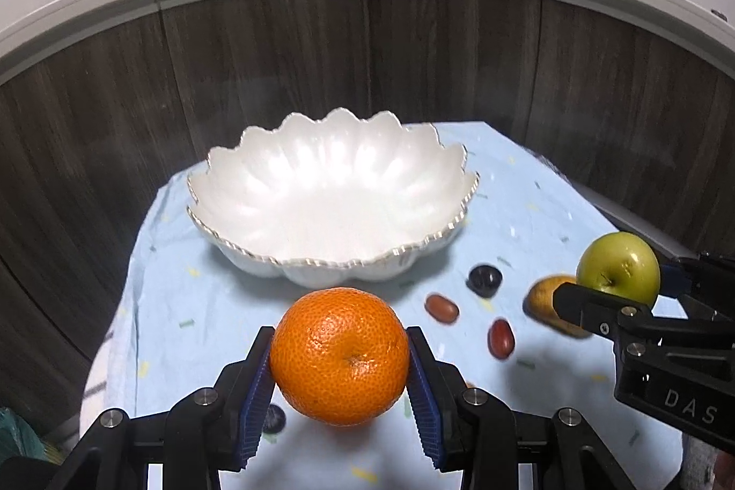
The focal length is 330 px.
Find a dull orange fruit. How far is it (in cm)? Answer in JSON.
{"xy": [338, 356], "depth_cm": 9.0}
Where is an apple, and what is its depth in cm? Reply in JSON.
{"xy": [618, 264], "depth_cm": 10.6}
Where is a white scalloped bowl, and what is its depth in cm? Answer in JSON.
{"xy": [321, 204], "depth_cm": 36.5}
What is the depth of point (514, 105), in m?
0.488
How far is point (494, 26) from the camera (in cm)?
42.2
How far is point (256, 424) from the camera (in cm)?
7.8
